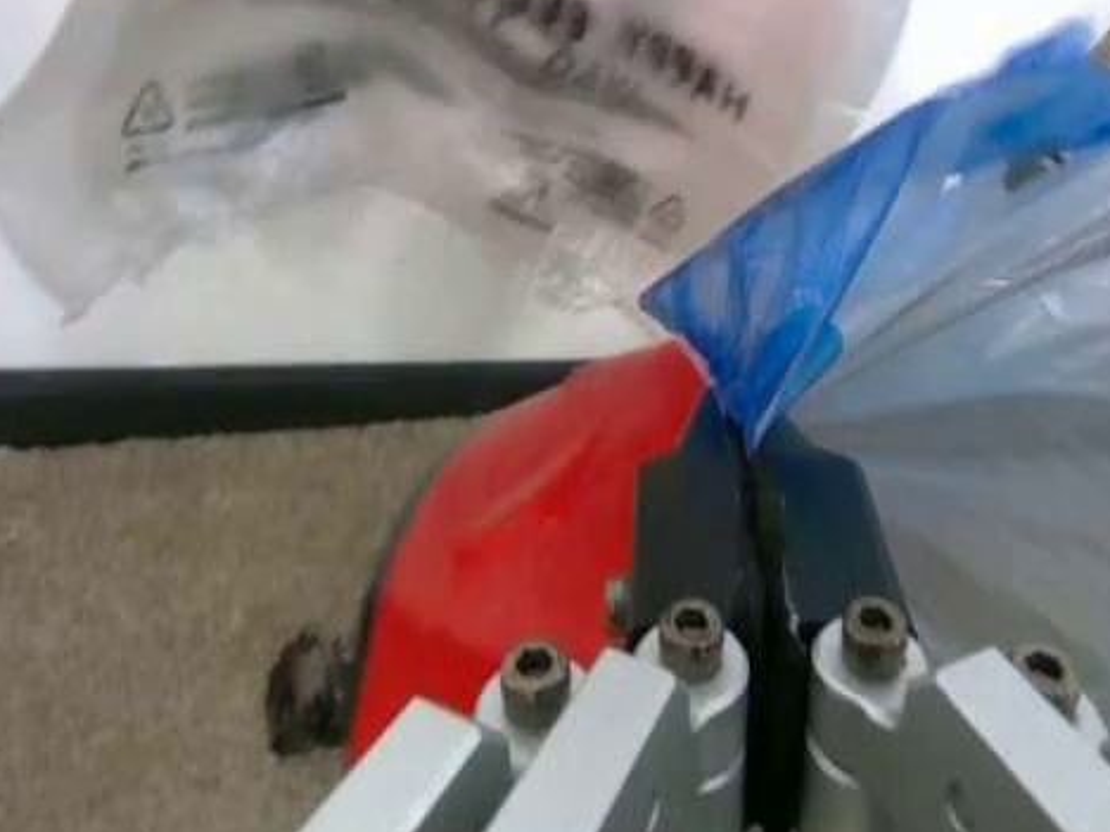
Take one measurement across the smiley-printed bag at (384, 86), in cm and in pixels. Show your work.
Real size ≈ 33.2 cm
Edge pixels: (20, 86), (874, 86)
Size in pixels = 874 - 20 = 854 px
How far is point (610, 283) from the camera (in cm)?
44.0
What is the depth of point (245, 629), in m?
0.46
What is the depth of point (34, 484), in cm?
42.5
